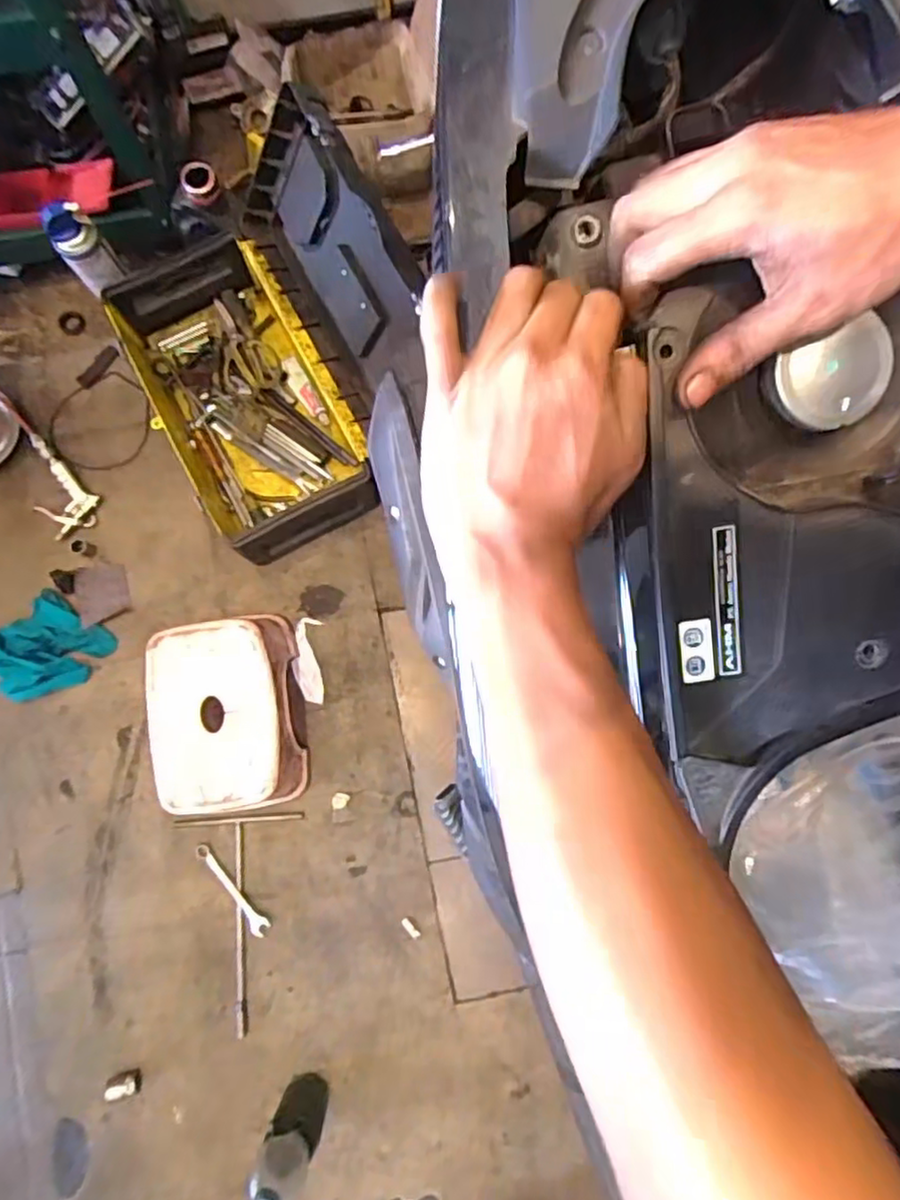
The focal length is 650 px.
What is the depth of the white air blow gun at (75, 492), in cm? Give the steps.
Opposite edges: (28, 434), (100, 508)
Actual span ≈ 17.5 cm
Span in the image = √((100 − 28)² + (508 − 434)²) = 103 px
Depth = focal length × actual span / span in the image = 650 × 17.5 / 103 = 110.4 cm
